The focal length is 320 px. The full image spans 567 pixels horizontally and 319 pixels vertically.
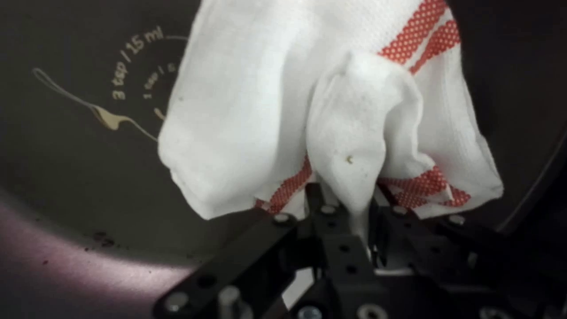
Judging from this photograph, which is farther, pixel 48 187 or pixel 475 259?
pixel 48 187

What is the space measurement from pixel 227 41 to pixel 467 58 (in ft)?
0.36

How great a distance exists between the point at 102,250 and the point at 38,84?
0.11 meters

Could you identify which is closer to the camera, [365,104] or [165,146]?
[365,104]

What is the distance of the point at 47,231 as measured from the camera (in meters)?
0.19

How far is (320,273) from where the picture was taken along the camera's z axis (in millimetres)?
108

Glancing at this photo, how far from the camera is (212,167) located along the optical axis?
15.7 cm

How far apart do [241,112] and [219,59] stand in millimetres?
25

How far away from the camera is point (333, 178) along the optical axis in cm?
14.2

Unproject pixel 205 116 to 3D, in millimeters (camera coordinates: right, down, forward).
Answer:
(-36, -21, 152)

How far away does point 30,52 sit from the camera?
144 mm

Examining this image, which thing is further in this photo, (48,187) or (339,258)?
(48,187)

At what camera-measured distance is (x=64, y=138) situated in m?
0.17

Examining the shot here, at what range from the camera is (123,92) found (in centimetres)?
15.5

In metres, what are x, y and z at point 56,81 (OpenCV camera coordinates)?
(-0.105, -0.037, 0.150)

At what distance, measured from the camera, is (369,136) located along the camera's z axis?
5.43 inches

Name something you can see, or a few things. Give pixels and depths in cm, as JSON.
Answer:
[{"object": "black pan", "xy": [80, 177], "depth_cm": 17.7}]

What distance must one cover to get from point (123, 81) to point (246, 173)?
72mm
